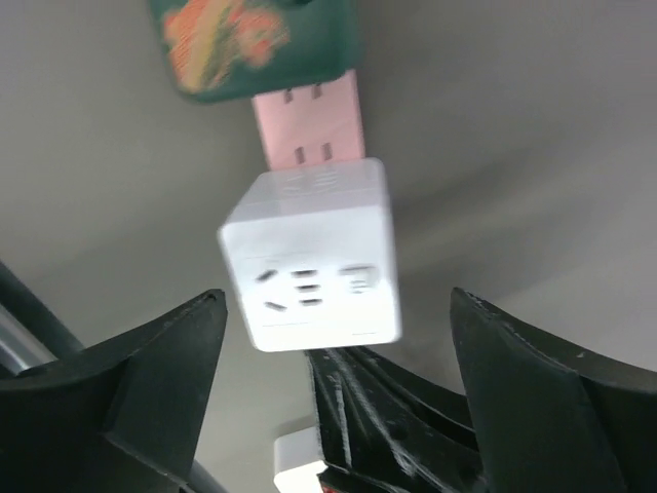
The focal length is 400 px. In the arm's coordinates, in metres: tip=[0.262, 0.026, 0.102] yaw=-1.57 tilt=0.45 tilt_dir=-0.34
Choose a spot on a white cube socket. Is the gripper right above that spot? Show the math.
White cube socket: pixel (306, 240)
Where the gripper would land: (312, 211)
Error right in the picture: about -0.010 m
Error up in the picture: about 0.025 m (measured in the arm's xy plane; from this camera angle, the point appears below the landing spot)
Picture right, in the arm's axes = (cos(yaw), sin(yaw)) = (cos(-1.57), sin(-1.57)) = (0.001, -1.000)
Picture up, in the arm's axes = (-sin(yaw), cos(yaw)) = (1.000, 0.001)
Move = error right * picture right + error up * picture up = -0.010 * (0.001, -1.000) + 0.025 * (1.000, 0.001) = (0.025, 0.010) m
Goal = tip + move = (0.262, 0.026) + (0.025, 0.010) = (0.287, 0.036) m
Length of the move = sqrt(0.025^2 + 0.010^2) = 0.027 m
Lined up (within 0.02 m)? 0.027 >= 0.02, so no
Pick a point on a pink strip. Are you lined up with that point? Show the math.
Pink strip: pixel (309, 125)
Where the gripper would land: (312, 211)
Error right in the picture: about -0.003 m
Error up in the picture: about 0.054 m
Picture right, in the arm's axes = (cos(yaw), sin(yaw)) = (cos(-1.57), sin(-1.57)) = (0.001, -1.000)
Picture up, in the arm's axes = (-sin(yaw), cos(yaw)) = (1.000, 0.001)
Move = error right * picture right + error up * picture up = -0.003 * (0.001, -1.000) + 0.054 * (1.000, 0.001) = (0.054, 0.003) m
Goal = tip + move = (0.262, 0.026) + (0.054, 0.003) = (0.316, 0.029) m
Length of the move = sqrt(0.054^2 + 0.003^2) = 0.054 m
Lined up (within 0.02 m)? 0.054 >= 0.02, so no
